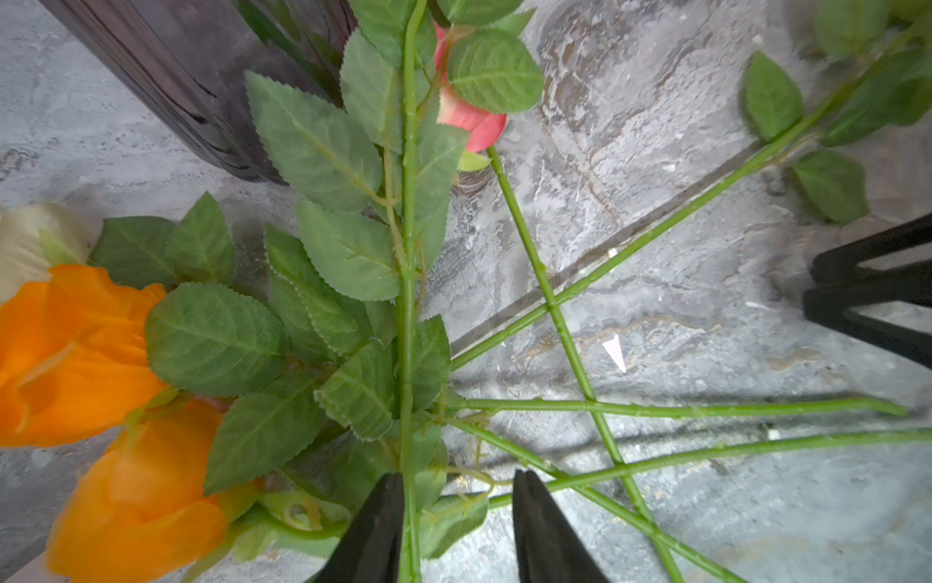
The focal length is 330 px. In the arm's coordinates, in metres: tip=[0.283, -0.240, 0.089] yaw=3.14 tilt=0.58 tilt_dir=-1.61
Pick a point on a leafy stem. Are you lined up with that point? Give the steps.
Leafy stem: at (408, 303)
Going straight down, the gripper lands at: (455, 424)
Error right in the image ≈ -0.019 m
Error up in the image ≈ 0.052 m
Image right, in the arm's axes = (cos(yaw), sin(yaw)) = (cos(3.14), sin(3.14)) = (-1.000, 0.002)
Image up, in the arm's axes = (-sin(yaw), cos(yaw)) = (-0.002, -1.000)
Move = error right × image right + error up × image up = -0.019 × (-1.000, 0.002) + 0.052 × (-0.002, -1.000) = (0.019, -0.052) m
Goal = tip + move = (0.283, -0.240) + (0.019, -0.052) = (0.302, -0.292) m
Distance to move = √(0.019² + (-0.052)²) = 0.055 m
Lined up (within 0.02 m)? 0.055 ≥ 0.02, so no
